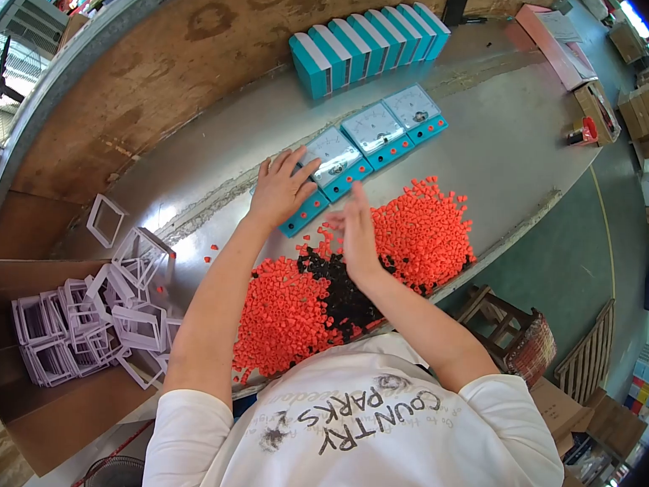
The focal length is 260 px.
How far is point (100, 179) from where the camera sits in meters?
0.438

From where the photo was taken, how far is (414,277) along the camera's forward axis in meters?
0.481

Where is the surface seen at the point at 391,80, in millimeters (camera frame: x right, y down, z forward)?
(159, -370, 491)

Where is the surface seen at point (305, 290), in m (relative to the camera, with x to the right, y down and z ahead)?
(-0.035, 0.088, 0.485)

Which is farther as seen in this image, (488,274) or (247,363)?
(488,274)

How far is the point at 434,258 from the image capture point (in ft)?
1.561

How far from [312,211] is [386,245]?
0.153m

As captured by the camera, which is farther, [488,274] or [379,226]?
[488,274]

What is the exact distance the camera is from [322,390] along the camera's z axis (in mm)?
245

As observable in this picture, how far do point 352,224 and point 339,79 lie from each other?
316 millimetres

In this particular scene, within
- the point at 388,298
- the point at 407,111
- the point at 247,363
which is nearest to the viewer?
the point at 388,298

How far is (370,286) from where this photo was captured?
0.373m

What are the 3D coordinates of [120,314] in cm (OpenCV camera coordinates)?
(-44.1, 15.8, 41.8)

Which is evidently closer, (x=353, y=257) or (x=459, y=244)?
(x=353, y=257)

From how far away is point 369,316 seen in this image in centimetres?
48.7

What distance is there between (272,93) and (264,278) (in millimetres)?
398

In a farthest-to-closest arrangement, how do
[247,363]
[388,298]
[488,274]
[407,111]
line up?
1. [488,274]
2. [247,363]
3. [407,111]
4. [388,298]

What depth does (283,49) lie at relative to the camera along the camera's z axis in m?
0.417

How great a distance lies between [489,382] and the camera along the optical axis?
22.7cm

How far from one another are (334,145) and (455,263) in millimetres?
334

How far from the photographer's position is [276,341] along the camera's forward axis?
0.486 metres

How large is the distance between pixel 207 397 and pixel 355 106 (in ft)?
1.851

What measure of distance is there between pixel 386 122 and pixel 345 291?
0.336 meters
